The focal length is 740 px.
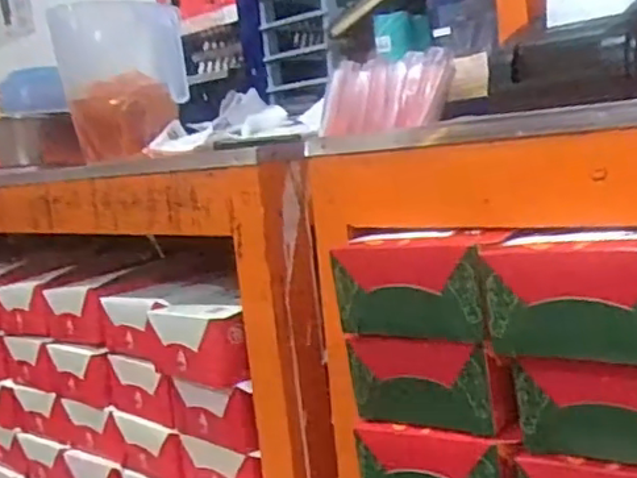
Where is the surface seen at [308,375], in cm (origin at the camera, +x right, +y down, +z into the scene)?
(-0.8, 11.7, 63.4)

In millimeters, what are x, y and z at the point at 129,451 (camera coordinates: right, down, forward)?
(-205, 230, 805)

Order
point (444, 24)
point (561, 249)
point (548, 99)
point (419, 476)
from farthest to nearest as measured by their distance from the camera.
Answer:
point (444, 24)
point (548, 99)
point (419, 476)
point (561, 249)

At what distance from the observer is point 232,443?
2.177ft

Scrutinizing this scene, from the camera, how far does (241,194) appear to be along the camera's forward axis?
614 millimetres

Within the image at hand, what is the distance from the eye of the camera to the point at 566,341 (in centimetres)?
40.3

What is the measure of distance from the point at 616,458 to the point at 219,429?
370 mm

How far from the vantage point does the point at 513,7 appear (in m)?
0.739

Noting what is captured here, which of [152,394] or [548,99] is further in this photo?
[152,394]

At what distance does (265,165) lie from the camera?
604 millimetres

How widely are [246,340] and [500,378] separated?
9.93 inches

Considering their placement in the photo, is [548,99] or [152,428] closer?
[548,99]

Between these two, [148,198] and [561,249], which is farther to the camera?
[148,198]

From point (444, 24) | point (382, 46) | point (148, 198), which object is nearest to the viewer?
point (148, 198)

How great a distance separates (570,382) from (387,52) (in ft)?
2.201

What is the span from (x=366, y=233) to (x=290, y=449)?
0.210 metres

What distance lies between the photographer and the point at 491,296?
42.5 cm

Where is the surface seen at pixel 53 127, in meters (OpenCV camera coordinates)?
(-0.458, -0.193, 1.271)

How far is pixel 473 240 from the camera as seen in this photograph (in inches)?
17.53

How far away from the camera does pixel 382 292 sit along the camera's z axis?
0.484 meters

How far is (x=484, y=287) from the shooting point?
431mm

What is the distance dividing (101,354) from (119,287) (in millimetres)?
77

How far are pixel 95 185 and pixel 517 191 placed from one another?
1.582 ft
